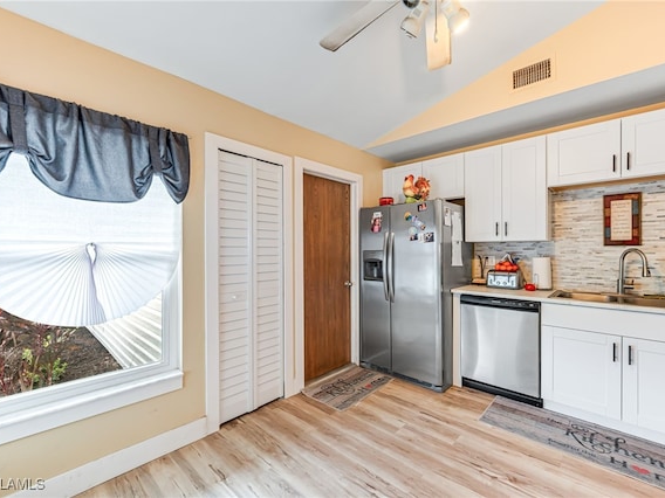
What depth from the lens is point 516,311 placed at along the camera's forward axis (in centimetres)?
255

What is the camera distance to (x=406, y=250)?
2994 mm

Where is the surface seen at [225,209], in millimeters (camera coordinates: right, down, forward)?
(-801, -294, 2333)

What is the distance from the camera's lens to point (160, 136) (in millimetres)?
1933

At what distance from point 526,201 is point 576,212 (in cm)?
49

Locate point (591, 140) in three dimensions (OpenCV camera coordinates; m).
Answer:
(2.06, -0.86, 2.40)

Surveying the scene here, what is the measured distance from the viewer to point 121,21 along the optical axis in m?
1.68

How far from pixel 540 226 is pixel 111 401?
11.1 ft

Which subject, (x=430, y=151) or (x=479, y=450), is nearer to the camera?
(x=479, y=450)

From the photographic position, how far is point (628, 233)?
2502mm

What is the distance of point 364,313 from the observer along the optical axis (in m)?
3.39

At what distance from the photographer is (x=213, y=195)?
2.21 m

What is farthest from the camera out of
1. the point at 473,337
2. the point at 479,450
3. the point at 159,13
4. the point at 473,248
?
the point at 473,248

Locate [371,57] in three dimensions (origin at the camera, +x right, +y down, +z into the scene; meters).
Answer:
(0.29, -1.42, 2.28)

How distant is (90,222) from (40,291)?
41 centimetres

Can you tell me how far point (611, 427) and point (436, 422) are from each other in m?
1.23

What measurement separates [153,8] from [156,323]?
182 cm

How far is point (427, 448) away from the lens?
203cm

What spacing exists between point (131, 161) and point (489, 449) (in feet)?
9.37

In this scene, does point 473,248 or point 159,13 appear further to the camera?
point 473,248

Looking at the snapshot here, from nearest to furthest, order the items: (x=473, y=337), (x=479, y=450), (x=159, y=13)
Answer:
1. (x=159, y=13)
2. (x=479, y=450)
3. (x=473, y=337)

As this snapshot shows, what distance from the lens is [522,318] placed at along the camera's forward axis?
8.28ft

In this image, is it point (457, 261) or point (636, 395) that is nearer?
point (636, 395)
